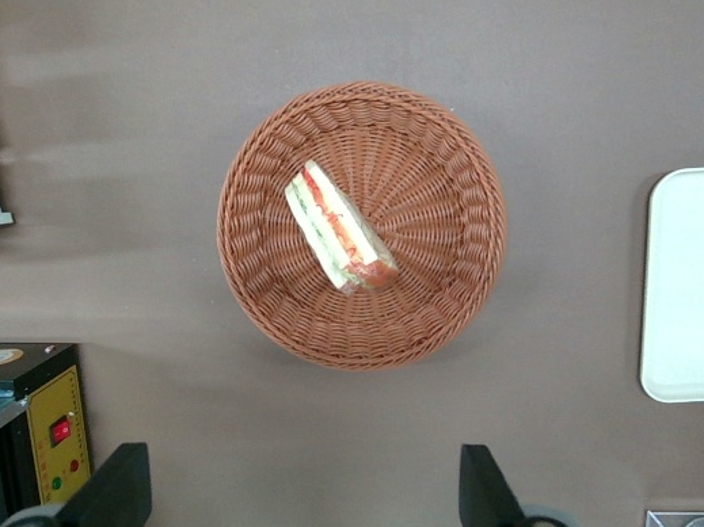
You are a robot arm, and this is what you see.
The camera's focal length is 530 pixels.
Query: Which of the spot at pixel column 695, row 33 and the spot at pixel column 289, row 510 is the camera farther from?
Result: spot at pixel column 289, row 510
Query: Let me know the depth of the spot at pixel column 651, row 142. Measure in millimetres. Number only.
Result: 561
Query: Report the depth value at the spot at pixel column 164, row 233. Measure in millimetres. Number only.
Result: 603
